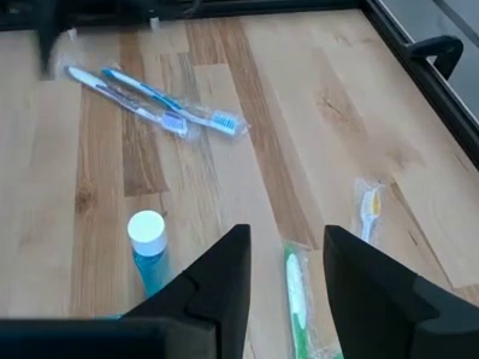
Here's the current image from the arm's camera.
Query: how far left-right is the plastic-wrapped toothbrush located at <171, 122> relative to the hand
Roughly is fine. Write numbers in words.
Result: Left: four inches.
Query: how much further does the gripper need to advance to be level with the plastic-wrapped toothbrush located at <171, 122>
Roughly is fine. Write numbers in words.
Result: Twelve inches.
